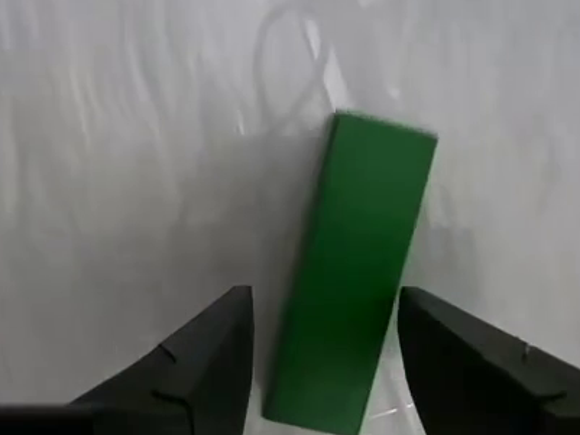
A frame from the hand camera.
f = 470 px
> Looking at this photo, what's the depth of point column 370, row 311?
11.5cm.
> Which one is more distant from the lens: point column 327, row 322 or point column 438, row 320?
Point column 327, row 322.
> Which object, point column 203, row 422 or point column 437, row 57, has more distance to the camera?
Point column 437, row 57.
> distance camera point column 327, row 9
12.5cm.
